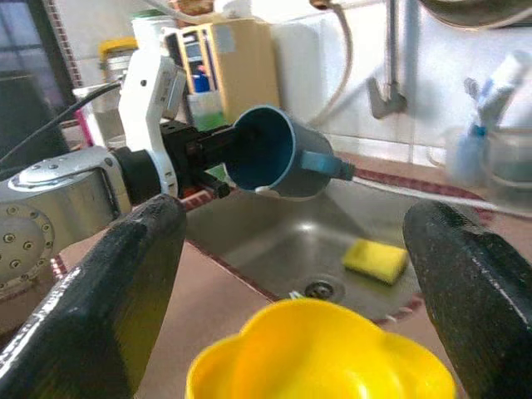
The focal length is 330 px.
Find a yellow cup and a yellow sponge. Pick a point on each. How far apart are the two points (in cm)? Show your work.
Yellow cup: pixel (303, 348), depth ≈ 22.3 cm
Yellow sponge: pixel (381, 261), depth ≈ 57.6 cm
Difference across the image ≈ 17.3 cm
Depth difference = 57.6 - 22.3 = 35.3 cm
Distance = √(difference across the image² + depth difference²) = √(17.3² + 35.3²) = 39.3 cm
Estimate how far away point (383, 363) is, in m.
0.21
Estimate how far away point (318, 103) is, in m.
0.73
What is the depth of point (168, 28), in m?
0.79
